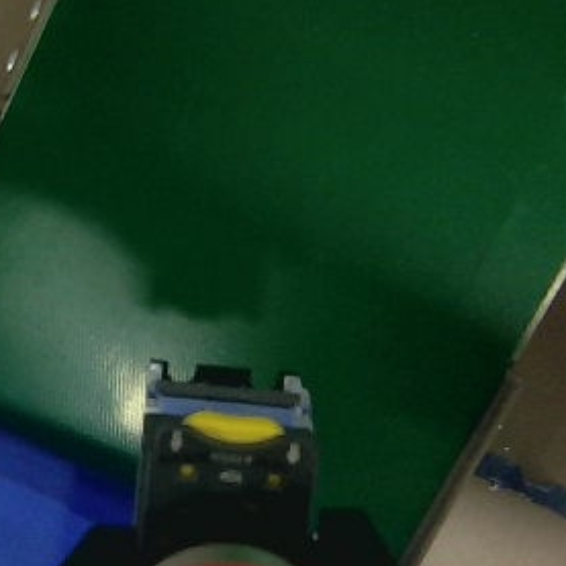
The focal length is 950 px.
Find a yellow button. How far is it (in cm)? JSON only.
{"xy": [227, 430], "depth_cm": 14.9}
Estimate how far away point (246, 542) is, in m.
0.142
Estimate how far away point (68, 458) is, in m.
0.255
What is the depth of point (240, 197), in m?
0.241
